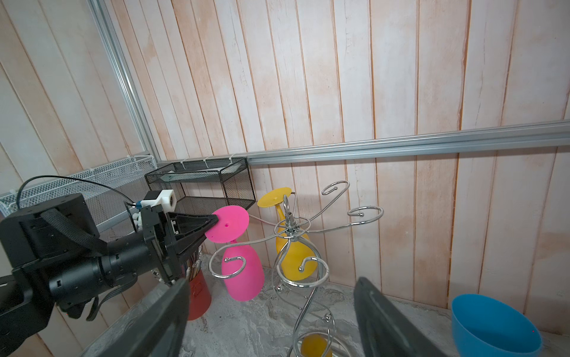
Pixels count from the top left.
Input: what sideways move puts the gripper in line with the rack near 291,227? (Unit: m)
Output: 0.034 to the right
Input: What is the bowl near 493,331's position relative to the fingertips, in the tool frame? (Unit: m)
Output: 0.341 to the right, 0.246 down and 0.105 forward
Input: How far does the arm still need to advance before the fingertips are even with the rack near 291,227? (Unit: m) Leave out the unit.
Output: 0.173
